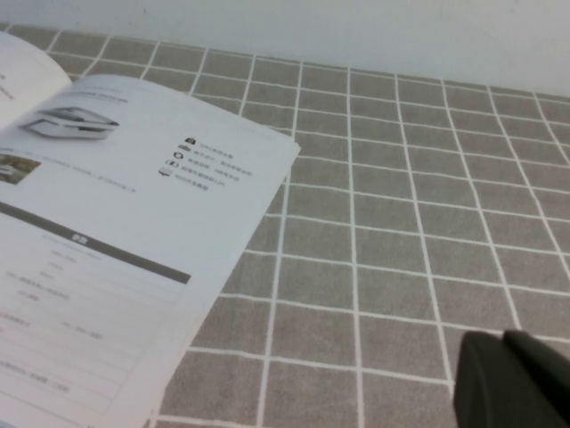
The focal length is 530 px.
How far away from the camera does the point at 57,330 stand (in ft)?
0.89

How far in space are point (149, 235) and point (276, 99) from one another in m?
0.23

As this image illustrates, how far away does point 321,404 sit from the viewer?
10.30 inches

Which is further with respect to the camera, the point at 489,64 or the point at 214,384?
the point at 489,64

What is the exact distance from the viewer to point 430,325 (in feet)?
1.02

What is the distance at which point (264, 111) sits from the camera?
1.578ft

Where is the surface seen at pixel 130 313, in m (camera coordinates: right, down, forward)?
(-0.080, 0.045, 0.287)

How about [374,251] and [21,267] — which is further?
[374,251]

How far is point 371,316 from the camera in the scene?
12.18 inches

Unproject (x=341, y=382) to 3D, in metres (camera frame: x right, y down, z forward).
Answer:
(0.031, 0.079, 0.273)

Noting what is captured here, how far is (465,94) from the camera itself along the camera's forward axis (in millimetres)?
557

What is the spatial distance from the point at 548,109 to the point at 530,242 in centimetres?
24.0

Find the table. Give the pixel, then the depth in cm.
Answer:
[401,223], 38.1 cm

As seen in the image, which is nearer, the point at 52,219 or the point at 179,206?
the point at 52,219

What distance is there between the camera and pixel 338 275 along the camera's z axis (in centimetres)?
33.3

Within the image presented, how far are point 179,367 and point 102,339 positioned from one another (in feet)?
0.14

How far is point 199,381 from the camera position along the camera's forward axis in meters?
0.26

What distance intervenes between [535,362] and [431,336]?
0.725ft
